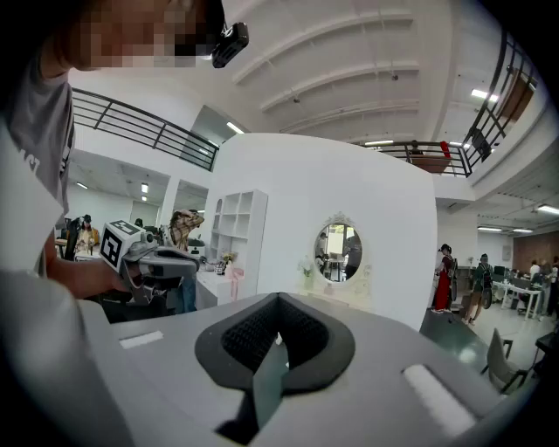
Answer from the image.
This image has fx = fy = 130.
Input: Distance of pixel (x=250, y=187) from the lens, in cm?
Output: Approximately 213.6 cm.
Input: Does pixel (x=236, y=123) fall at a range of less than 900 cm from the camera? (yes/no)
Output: Yes.
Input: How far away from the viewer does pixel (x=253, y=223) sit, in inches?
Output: Approximately 66.4 in.
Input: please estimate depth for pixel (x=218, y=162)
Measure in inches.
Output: Approximately 120.4 in.
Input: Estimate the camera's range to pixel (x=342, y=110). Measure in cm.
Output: Approximately 351.0 cm.
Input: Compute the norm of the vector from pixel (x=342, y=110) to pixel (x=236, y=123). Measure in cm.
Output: Approximately 379.7 cm.
